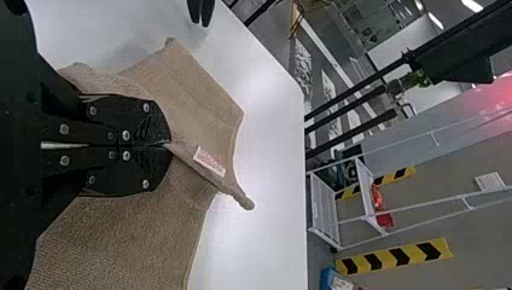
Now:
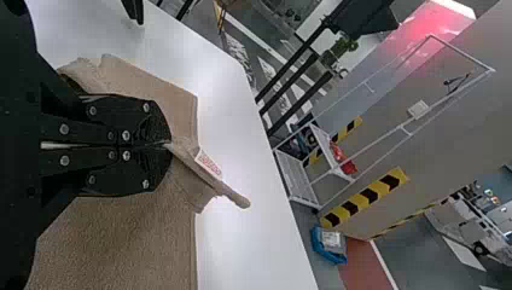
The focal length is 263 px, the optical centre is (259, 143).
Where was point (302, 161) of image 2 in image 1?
[336, 192]
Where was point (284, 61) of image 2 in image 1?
[348, 81]
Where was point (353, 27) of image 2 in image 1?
[437, 69]
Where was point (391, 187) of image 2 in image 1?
[428, 258]
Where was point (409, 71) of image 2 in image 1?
[490, 135]
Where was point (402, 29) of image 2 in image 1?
[495, 84]
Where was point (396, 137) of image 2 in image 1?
[453, 206]
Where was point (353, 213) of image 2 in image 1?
[374, 268]
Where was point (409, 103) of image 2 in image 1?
[480, 171]
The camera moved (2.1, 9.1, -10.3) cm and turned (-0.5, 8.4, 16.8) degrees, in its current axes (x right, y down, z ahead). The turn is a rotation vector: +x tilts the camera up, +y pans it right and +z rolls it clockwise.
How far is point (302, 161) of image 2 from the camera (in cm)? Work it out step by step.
In image 1: (336, 192)
Lens distortion: small
With the camera's turn undone = (336, 192) rotated by (0.5, -8.4, -16.8) degrees = (306, 170)
Disparity in y = 170 - 161 = 9 px, too small to triangulate
Depth ≈ 267.0 cm
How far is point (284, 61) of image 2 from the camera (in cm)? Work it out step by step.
In image 1: (348, 81)
Lens distortion: small
With the camera's turn undone = (348, 81) rotated by (0.5, -8.4, -16.8) degrees = (286, 64)
Disparity in y = 64 - 61 = 3 px, too small to triangulate
Depth ≈ 619.9 cm
